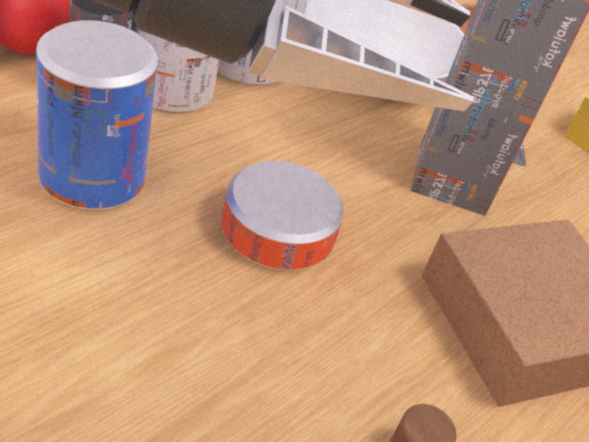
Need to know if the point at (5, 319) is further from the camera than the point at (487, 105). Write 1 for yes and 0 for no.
0

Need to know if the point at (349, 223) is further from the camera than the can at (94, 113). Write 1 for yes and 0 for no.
1

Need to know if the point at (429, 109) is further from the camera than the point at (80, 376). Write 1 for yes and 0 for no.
1

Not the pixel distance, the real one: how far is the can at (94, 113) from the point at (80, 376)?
About 16.0 cm, straight-line.

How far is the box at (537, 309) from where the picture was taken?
Somewhere near 50.6 cm.

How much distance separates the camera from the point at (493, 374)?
Around 50.0 cm.

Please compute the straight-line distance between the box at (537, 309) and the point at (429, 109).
It's about 29.1 cm.

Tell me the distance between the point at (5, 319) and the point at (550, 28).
Approximately 39.9 cm.

